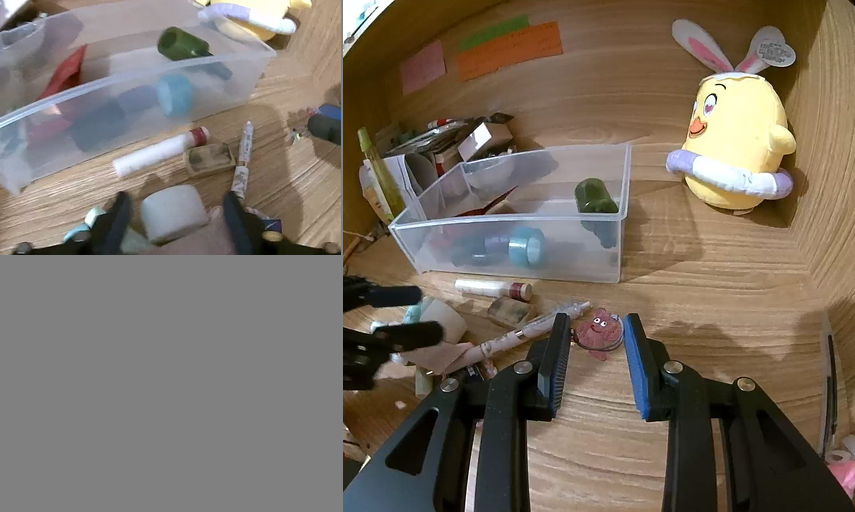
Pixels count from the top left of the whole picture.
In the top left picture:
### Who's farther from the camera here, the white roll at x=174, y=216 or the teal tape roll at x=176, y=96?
the teal tape roll

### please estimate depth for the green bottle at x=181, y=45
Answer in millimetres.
~224 mm

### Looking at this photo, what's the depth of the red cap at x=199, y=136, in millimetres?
~176 mm

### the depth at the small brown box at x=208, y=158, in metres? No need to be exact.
~0.17 m

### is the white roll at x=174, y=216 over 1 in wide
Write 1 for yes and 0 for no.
1

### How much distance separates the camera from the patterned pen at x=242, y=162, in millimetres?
~167 mm

